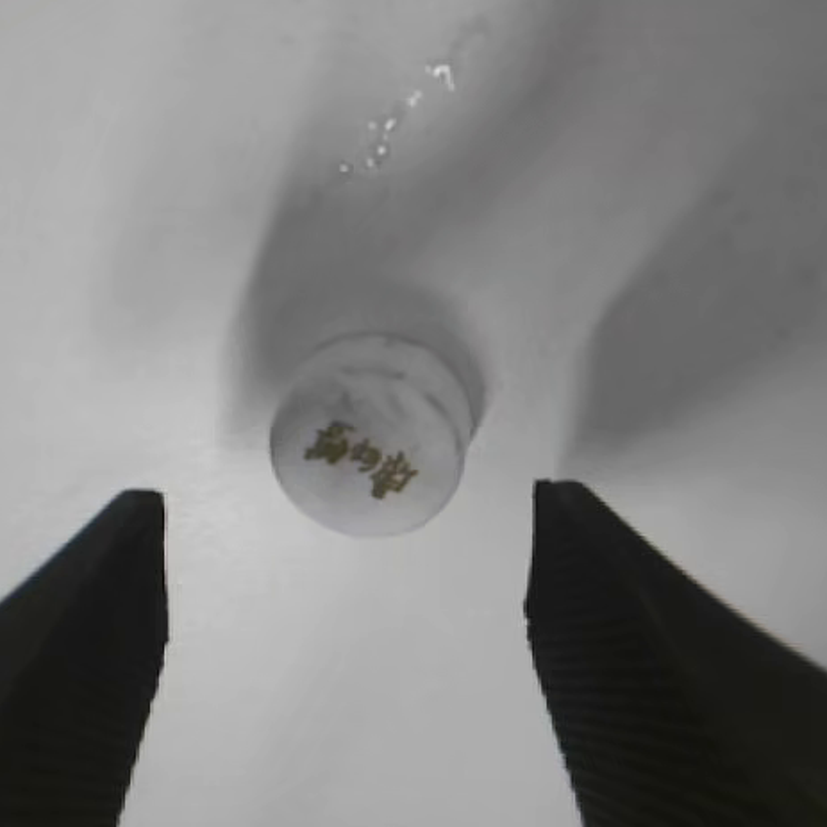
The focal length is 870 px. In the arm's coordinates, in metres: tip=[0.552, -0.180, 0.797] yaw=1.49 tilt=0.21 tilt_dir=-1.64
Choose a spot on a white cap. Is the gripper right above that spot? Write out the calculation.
White cap: at (372, 431)
Going straight down, the gripper lands at: (361, 511)
Error right in the picture ≈ 0.002 m
Error up in the picture ≈ 0.014 m
Picture right, in the arm's axes = (cos(yaw), sin(yaw)) = (cos(1.49), sin(1.49)) = (0.081, 0.997)
Picture up, in the arm's axes = (-sin(yaw), cos(yaw)) = (-0.997, 0.081)
Move = error right * picture right + error up * picture up = 0.002 * (0.081, 0.997) + 0.014 * (-0.997, 0.081) = (-0.014, 0.003) m
Target = tip + move = (0.552, -0.180) + (-0.014, 0.003) = (0.538, -0.177) m
Length of the move = sqrt((-0.014)^2 + 0.003^2) = 0.014 m
Lined up (within 0.02 m)? 0.014 < 0.02, so yes
